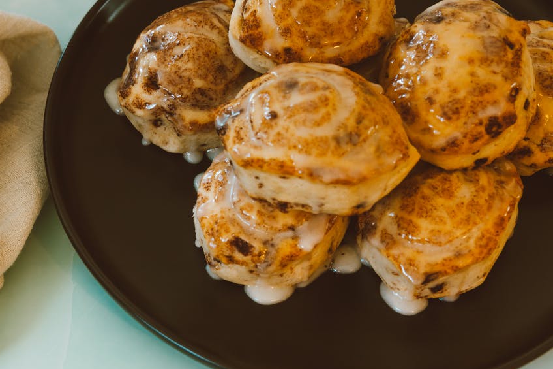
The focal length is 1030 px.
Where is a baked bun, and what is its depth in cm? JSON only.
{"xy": [315, 140], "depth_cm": 38.1}
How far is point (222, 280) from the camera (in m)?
0.441
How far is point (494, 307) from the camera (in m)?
0.429
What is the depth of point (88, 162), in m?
0.473
